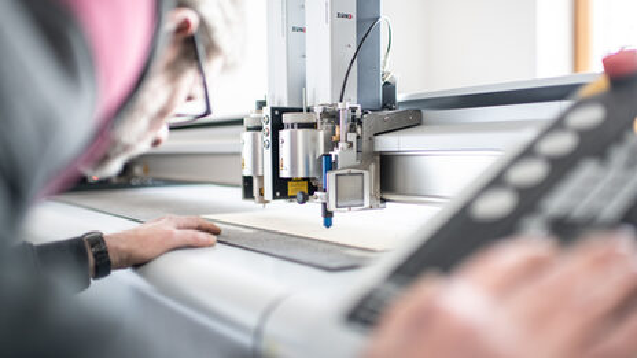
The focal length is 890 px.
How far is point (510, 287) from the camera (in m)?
0.740
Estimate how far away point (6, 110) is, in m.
0.730
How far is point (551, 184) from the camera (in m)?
0.847
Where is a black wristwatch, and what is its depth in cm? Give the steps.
Position in the image: (99, 254)
Edge pixels: (92, 232), (105, 276)
Apparent size = √((105 − 92)² + (276 − 232)²) = 46 px
Physical size ≈ 6.2 cm
Depth = focal length × physical size / apparent size = 890 × 6.2 / 46 = 120.0 cm
